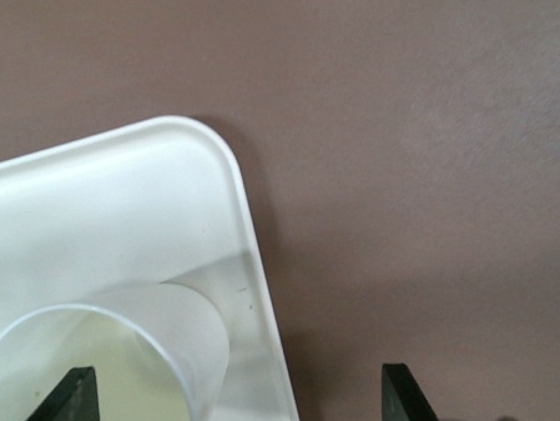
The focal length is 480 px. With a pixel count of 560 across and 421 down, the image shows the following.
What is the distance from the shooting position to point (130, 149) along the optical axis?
0.225 m

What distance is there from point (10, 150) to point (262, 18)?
0.143m

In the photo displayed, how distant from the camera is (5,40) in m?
0.238

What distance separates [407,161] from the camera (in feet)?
0.700

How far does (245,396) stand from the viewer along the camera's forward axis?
0.736ft

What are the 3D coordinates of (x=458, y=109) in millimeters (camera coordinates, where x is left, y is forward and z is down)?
(-77, 209, -44)

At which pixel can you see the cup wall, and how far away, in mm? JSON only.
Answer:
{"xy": [117, 381], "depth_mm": 224}

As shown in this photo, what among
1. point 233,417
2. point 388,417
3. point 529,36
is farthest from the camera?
point 233,417

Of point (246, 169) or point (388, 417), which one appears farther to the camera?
point (246, 169)

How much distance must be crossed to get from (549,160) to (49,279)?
23.6 centimetres

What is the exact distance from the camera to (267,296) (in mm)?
218

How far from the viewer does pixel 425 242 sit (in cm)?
21.4

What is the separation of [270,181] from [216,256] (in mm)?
42

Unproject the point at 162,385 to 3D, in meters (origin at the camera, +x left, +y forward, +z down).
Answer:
(0.055, 0.228, 0.082)

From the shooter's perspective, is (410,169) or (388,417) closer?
(388,417)

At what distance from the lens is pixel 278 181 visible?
222mm

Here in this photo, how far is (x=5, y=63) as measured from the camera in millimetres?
238

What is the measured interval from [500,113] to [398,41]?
54mm
